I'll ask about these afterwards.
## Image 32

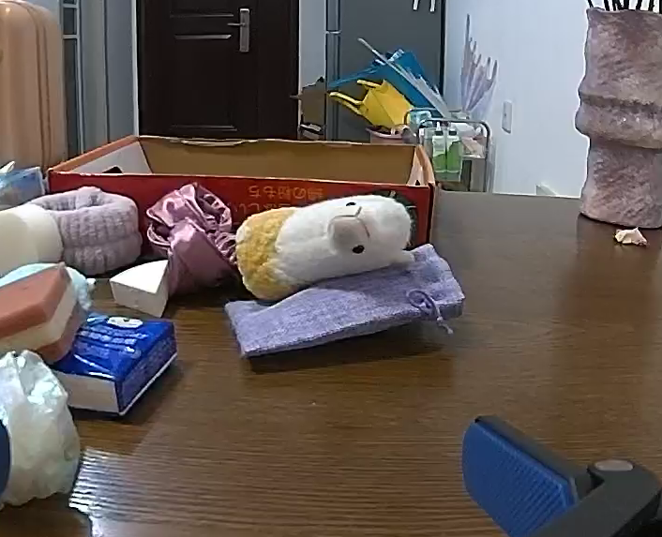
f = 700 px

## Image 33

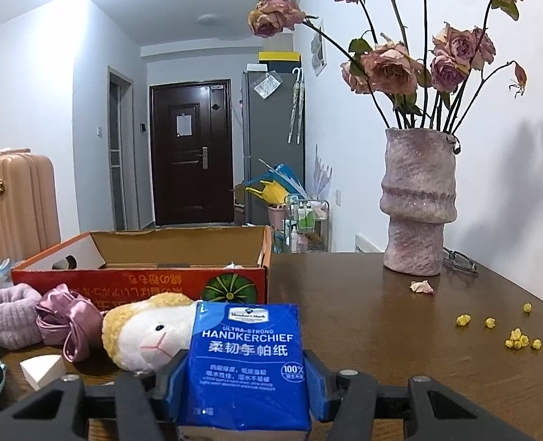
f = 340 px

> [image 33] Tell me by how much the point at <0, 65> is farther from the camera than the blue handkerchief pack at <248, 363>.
206.6 cm.
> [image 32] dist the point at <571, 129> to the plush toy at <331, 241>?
128.1 cm.
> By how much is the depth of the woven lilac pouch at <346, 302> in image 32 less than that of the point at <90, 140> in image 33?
238.0 cm.
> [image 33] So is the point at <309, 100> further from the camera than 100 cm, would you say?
Yes.
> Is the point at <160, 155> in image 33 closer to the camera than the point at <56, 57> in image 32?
No.
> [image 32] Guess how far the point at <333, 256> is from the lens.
41.3 cm.
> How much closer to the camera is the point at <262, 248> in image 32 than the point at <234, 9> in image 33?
280.3 cm.
